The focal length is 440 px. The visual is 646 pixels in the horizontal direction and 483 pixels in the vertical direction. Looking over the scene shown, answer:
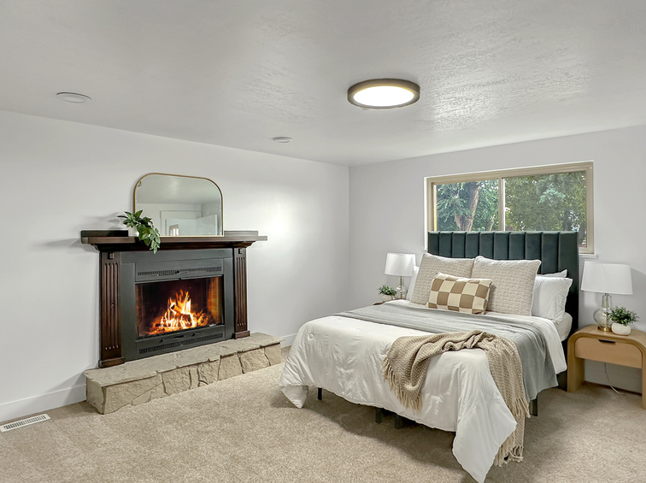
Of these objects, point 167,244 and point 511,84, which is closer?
point 511,84

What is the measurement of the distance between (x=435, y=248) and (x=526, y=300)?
1449 millimetres

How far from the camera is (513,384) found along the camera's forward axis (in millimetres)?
2734

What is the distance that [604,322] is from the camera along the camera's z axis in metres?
3.73

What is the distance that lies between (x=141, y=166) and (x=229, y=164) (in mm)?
961

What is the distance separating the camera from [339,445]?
2.89m

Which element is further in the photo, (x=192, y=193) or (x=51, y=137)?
(x=192, y=193)

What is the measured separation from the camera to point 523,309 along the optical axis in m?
3.81

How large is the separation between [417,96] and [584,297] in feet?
8.90

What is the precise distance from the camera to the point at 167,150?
4346mm

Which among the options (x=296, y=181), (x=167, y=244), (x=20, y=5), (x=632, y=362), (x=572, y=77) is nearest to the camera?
(x=20, y=5)

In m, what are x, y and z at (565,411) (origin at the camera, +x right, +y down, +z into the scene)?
(1.91, 1.34, 3.41)

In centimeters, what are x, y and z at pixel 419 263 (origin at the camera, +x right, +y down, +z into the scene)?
(115, 26, 518)

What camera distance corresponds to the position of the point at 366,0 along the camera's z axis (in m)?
1.79

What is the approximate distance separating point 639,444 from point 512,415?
1.03 metres

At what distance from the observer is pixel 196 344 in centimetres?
456

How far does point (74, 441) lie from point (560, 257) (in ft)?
14.2

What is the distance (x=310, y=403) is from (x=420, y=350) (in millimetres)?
1277

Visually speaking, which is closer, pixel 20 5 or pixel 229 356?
pixel 20 5

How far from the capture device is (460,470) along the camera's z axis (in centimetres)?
257

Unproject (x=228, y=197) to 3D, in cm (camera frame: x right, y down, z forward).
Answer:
(-102, -47, 483)

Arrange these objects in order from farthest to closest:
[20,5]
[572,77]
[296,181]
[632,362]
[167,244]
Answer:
[296,181] → [167,244] → [632,362] → [572,77] → [20,5]

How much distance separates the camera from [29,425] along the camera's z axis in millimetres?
3301
